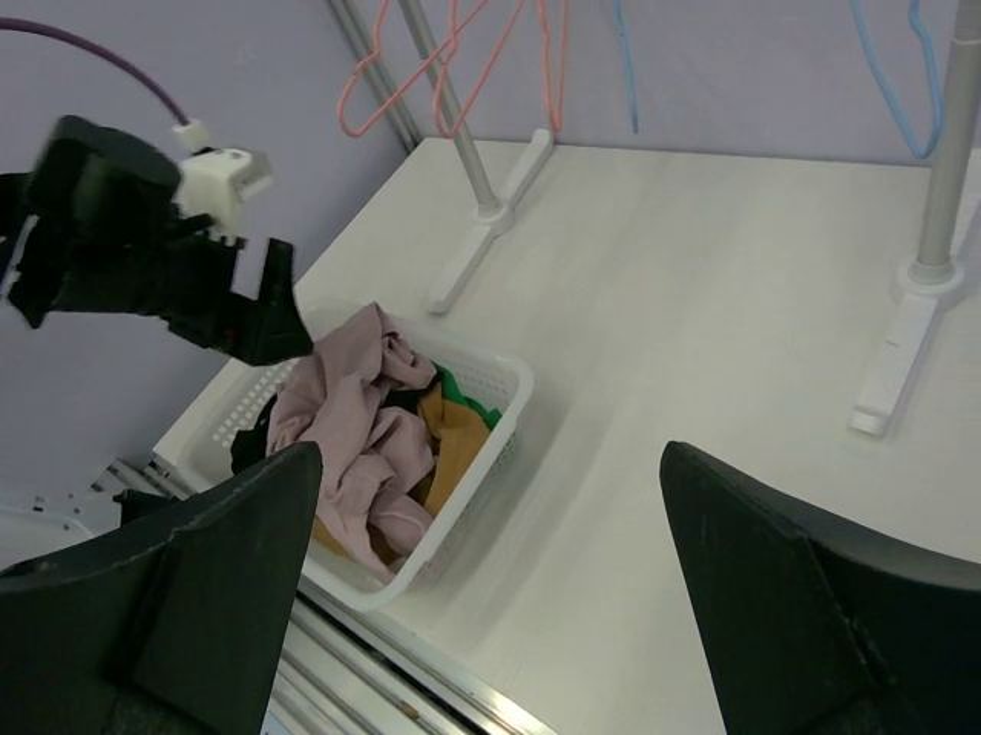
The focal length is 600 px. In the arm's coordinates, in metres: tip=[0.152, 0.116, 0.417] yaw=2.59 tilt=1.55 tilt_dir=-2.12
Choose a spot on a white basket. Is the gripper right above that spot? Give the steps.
White basket: pixel (495, 378)
Where the gripper would land: (678, 715)
Offset right in the image ≈ -0.112 m
Offset up in the image ≈ 0.289 m
Image right, in the arm's axes = (cos(yaw), sin(yaw)) = (cos(2.59), sin(2.59)) = (-0.852, 0.524)
Image up, in the arm's axes = (-sin(yaw), cos(yaw)) = (-0.524, -0.852)
Move = offset right × image right + offset up × image up = -0.112 × (-0.852, 0.524) + 0.289 × (-0.524, -0.852) = (-0.056, -0.305) m
New position = tip + move = (0.152, 0.116) + (-0.056, -0.305) = (0.096, -0.189) m
Length of the move = √((-0.056)² + (-0.305)²) = 0.310 m
Lined up (within 0.02 m)? 0.310 ≥ 0.02, so no
